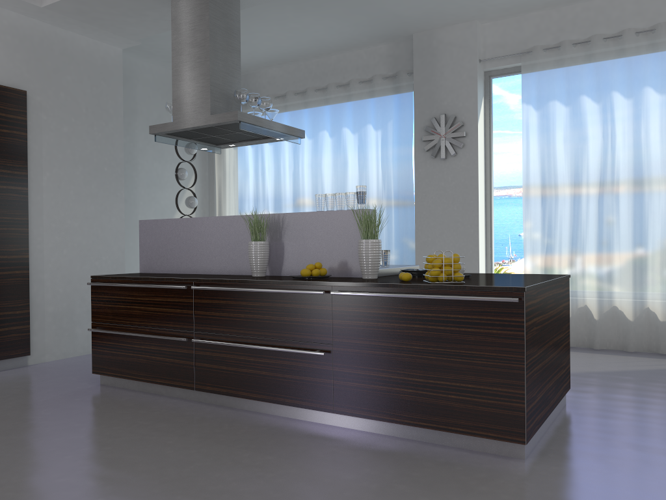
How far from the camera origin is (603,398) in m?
3.96

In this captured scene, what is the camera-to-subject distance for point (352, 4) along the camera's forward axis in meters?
5.82

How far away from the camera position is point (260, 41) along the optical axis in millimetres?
6865

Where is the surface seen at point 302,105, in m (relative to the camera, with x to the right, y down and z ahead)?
(-0.40, -1.90, 7.60)

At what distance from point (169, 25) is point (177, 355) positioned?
3309 mm

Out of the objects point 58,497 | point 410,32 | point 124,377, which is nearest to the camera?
point 58,497

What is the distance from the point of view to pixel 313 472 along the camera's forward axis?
2.71 m

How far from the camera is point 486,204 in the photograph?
6.49 metres

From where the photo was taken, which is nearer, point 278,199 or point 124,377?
point 124,377

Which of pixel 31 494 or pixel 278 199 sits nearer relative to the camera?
pixel 31 494

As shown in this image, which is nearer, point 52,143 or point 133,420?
point 133,420

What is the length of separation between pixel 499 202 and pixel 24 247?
4832mm

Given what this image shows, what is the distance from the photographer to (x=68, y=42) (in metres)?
5.65

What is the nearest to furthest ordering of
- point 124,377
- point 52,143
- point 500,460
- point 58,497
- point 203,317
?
1. point 58,497
2. point 500,460
3. point 203,317
4. point 124,377
5. point 52,143

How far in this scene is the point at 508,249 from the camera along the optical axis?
6391mm

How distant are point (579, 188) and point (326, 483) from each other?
4.44 meters

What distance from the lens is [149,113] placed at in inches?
299

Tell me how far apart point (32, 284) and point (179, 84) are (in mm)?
2343

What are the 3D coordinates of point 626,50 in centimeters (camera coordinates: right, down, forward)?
(283, -192, 555)

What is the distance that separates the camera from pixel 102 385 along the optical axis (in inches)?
176

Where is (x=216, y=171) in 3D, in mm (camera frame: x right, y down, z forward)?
(-1670, -1128, 8298)

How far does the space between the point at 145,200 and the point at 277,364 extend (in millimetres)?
4702

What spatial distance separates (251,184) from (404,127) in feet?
7.82
